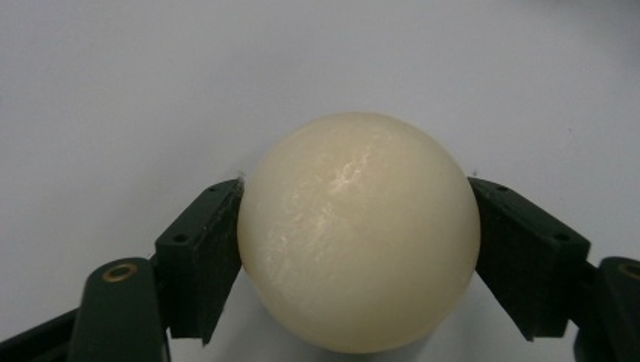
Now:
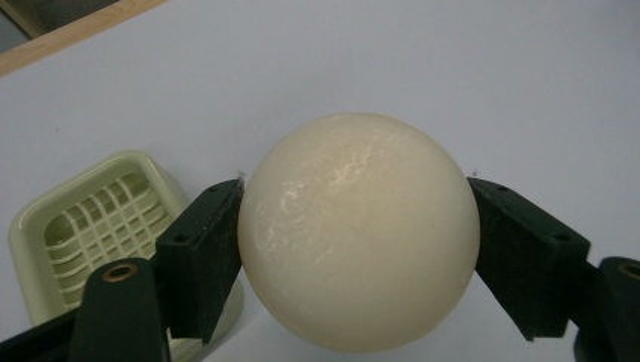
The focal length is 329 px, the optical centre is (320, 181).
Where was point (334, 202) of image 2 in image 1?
moved
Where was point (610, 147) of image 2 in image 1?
[422, 119]
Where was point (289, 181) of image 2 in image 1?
moved
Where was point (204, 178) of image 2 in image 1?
out of view
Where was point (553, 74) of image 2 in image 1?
[346, 17]
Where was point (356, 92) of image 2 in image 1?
[43, 96]
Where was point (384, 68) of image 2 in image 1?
[93, 48]
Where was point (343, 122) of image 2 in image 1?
moved
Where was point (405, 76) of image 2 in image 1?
[124, 55]
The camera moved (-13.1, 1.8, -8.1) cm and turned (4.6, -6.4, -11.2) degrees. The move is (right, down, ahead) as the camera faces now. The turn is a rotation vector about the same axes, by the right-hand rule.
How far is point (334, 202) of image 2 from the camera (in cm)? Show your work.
In image 1: it moved, so can't triangulate
Depth by eye ≈ 7.7 cm
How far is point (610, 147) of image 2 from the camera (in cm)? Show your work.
In image 1: (422, 119)
Lens distortion: small
With the camera's turn undone = (422, 119) rotated by (-4.6, 6.4, 11.2) degrees = (471, 169)
Disparity in x = 471 − 610 = -139 px
Pixels from centre = 471 − 320 = 151 px
Depth = (focal length × move right − pixels from centre × move ahead) ÷ disparity = (329 × (-13.1) − 151 × (-8.1)) ÷ (-139) = (-4309.9 − (-1223.1)) ÷ (-139) = -3086.8 ÷ (-139) = 22.2 cm
